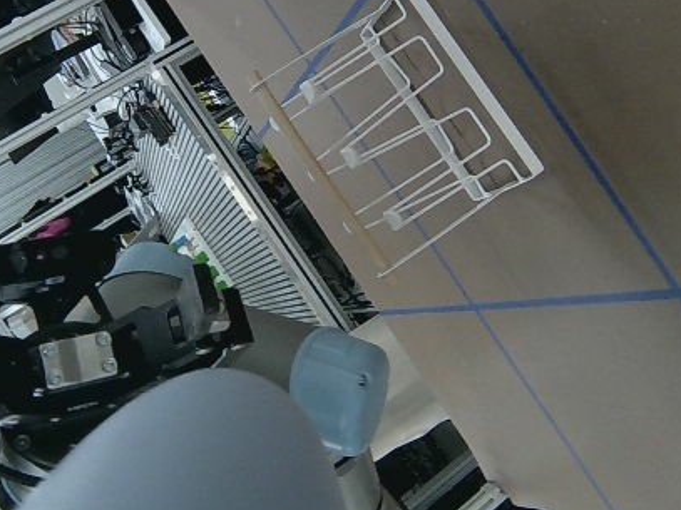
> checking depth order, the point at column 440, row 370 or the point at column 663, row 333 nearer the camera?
The point at column 663, row 333, by the look of it.
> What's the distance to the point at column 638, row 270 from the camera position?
Roughly 0.72 metres.
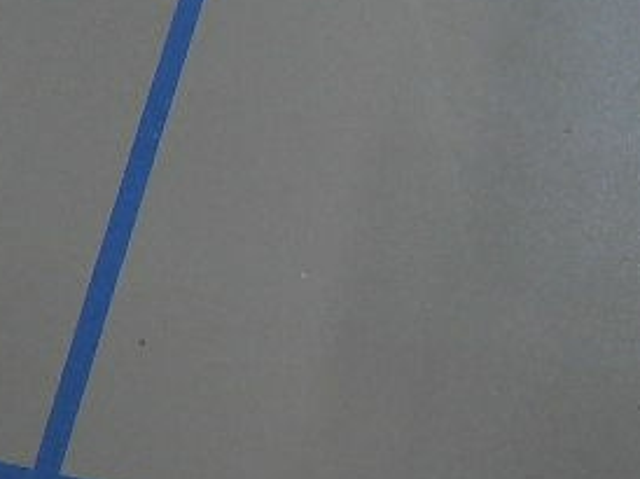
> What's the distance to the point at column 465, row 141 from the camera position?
Roughly 0.40 metres.
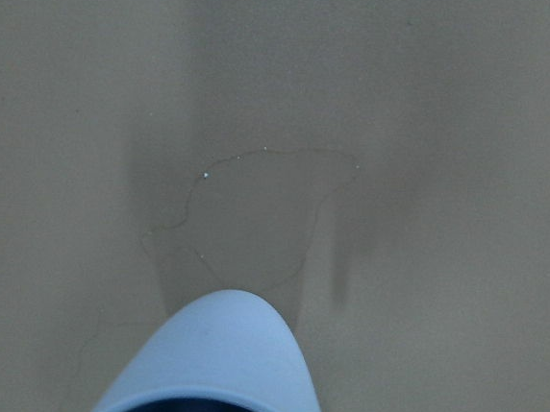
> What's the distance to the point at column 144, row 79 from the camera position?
Roughly 0.20 metres.
